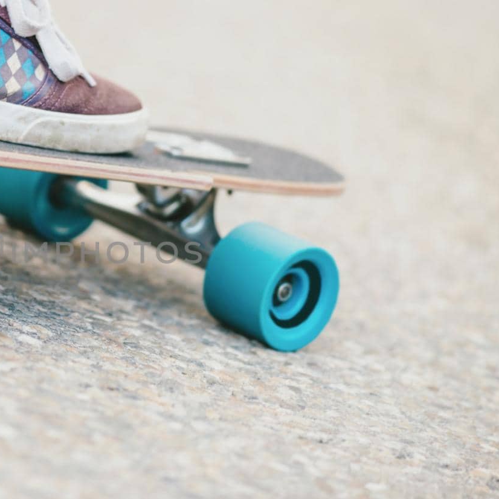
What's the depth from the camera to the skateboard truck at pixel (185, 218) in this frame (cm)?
86.0 centimetres

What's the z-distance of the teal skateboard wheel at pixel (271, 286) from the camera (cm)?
77.5 centimetres

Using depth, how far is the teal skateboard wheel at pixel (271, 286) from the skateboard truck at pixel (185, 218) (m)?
0.105 metres

